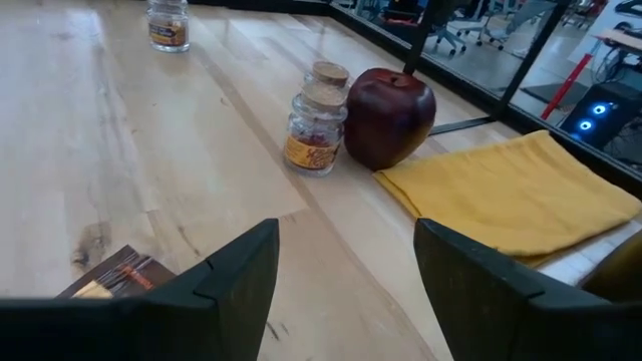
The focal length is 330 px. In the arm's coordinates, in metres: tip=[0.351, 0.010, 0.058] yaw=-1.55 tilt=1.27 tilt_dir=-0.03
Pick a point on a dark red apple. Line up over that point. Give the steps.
Dark red apple: at (391, 98)
Spot straight below the gripper: (316, 336)
Error right in the picture ≈ 0.040 m
Error up in the picture ≈ 0.136 m
Picture right, in the arm's axes = (cos(yaw), sin(yaw)) = (cos(-1.55), sin(-1.55)) = (0.021, -1.000)
Picture up, in the arm's axes = (-sin(yaw), cos(yaw)) = (1.000, 0.021)
Move = error right * picture right + error up * picture up = 0.040 * (0.021, -1.000) + 0.136 * (1.000, 0.021) = (0.137, -0.037) m
New position = tip + move = (0.351, 0.010) + (0.137, -0.037) = (0.488, -0.027) m
Distance to move = sqrt(0.137^2 + (-0.037)^2) = 0.142 m
Lined up before moving (within 0.02 m)? 0.142 >= 0.02, so no
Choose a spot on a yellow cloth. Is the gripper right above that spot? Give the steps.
Yellow cloth: at (512, 192)
Spot straight below the gripper: (316, 336)
Error right in the picture ≈ 0.167 m
Error up in the picture ≈ 0.137 m
Picture right, in the arm's axes = (cos(yaw), sin(yaw)) = (cos(-1.55), sin(-1.55)) = (0.021, -1.000)
Picture up, in the arm's axes = (-sin(yaw), cos(yaw)) = (1.000, 0.021)
Move = error right * picture right + error up * picture up = 0.167 * (0.021, -1.000) + 0.137 * (1.000, 0.021) = (0.141, -0.164) m
New position = tip + move = (0.351, 0.010) + (0.141, -0.164) = (0.492, -0.154) m
Distance to move = sqrt(0.141^2 + (-0.164)^2) = 0.216 m
Lined up (within 0.02 m)? 0.216 >= 0.02, so no
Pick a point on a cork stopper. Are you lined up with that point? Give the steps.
Cork stopper: at (331, 73)
Spot straight below the gripper: (316, 336)
Error right in the picture ≈ 0.000 m
Error up in the picture ≈ 0.175 m
Picture right, in the arm's axes = (cos(yaw), sin(yaw)) = (cos(-1.55), sin(-1.55)) = (0.021, -1.000)
Picture up, in the arm's axes = (-sin(yaw), cos(yaw)) = (1.000, 0.021)
Move = error right * picture right + error up * picture up = 0.000 * (0.021, -1.000) + 0.175 * (1.000, 0.021) = (0.175, 0.004) m
New position = tip + move = (0.351, 0.010) + (0.175, 0.004) = (0.526, 0.014) m
Distance to move = sqrt(0.175^2 + 0.004^2) = 0.175 m
Lined up (within 0.02 m)? 0.175 >= 0.02, so no
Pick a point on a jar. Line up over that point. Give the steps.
Jar: at (168, 20)
Spot straight below the gripper: (316, 336)
Error right in the picture ≈ -0.172 m
Error up in the picture ≈ 0.301 m
Picture right, in the arm's axes = (cos(yaw), sin(yaw)) = (cos(-1.55), sin(-1.55)) = (0.021, -1.000)
Picture up, in the arm's axes = (-sin(yaw), cos(yaw)) = (1.000, 0.021)
Move = error right * picture right + error up * picture up = -0.172 * (0.021, -1.000) + 0.301 * (1.000, 0.021) = (0.297, 0.178) m
New position = tip + move = (0.351, 0.010) + (0.297, 0.178) = (0.648, 0.188) m
Distance to move = sqrt(0.297^2 + 0.178^2) = 0.346 m
Lined up before moving (within 0.02 m)? 0.346 >= 0.02, so no
